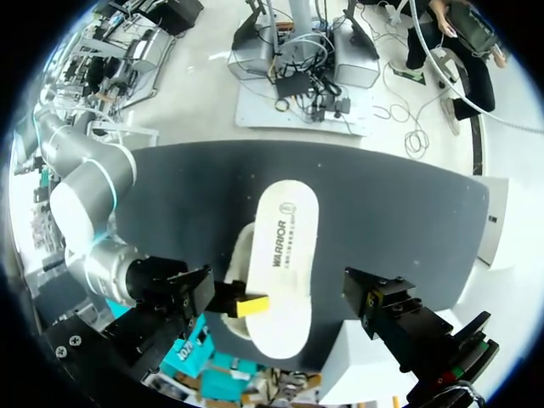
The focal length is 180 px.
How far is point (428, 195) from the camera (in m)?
0.267
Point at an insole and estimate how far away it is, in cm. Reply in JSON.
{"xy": [286, 256], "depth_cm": 18.9}
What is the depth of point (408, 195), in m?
0.279
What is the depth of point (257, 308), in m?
0.185
